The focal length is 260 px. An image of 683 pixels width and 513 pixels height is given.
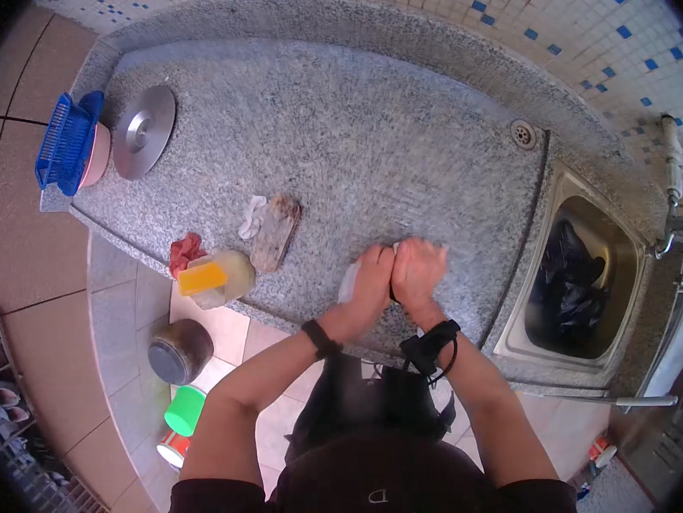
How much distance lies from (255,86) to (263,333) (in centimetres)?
137.3

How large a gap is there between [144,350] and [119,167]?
4.399 feet

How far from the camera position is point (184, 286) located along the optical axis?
1.224 feet

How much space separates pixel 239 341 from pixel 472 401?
145.2 cm

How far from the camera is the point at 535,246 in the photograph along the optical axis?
1.414 feet

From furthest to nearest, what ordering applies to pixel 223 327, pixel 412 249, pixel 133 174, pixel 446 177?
1. pixel 223 327
2. pixel 133 174
3. pixel 446 177
4. pixel 412 249

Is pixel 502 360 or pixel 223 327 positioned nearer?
pixel 502 360

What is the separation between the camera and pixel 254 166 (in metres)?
0.469

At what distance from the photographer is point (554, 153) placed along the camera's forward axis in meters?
0.396

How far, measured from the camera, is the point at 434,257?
422 mm

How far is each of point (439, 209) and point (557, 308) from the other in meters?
0.524

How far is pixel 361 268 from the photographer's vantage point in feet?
1.337

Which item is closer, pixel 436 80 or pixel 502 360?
pixel 436 80

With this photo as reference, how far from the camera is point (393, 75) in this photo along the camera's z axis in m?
0.425

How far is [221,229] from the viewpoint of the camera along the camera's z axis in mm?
489

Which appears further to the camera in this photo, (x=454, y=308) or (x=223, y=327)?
(x=223, y=327)

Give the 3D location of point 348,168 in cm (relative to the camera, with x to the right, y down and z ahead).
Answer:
(1.2, -15.7, 45.5)

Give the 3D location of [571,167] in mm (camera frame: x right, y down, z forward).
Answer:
(542, -209, 415)

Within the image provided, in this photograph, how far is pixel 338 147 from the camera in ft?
1.479

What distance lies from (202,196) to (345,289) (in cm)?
35.7

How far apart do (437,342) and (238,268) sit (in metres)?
0.345

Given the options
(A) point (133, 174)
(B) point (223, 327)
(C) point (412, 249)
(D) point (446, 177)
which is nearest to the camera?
(C) point (412, 249)

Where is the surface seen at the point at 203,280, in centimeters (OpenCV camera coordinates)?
(-22.2, 3.9, 37.9)
